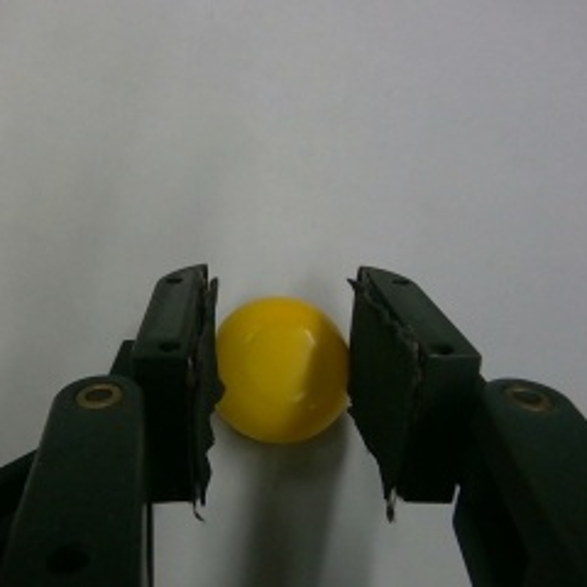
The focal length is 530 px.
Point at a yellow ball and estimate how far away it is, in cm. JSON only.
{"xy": [280, 341], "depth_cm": 8.9}
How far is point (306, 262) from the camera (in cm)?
13.0
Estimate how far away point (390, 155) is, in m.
0.140
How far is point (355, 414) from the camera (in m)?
0.092
